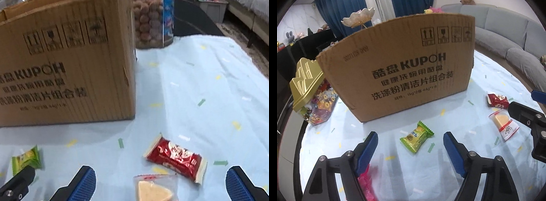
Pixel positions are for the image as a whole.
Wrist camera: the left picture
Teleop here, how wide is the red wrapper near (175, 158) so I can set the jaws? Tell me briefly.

Probably around 2.3 cm.

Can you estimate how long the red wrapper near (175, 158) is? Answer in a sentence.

I'd say 5.8 cm.

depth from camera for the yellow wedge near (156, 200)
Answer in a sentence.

The depth is 15.8 cm.

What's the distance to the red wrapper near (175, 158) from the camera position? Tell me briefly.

17.8 cm.

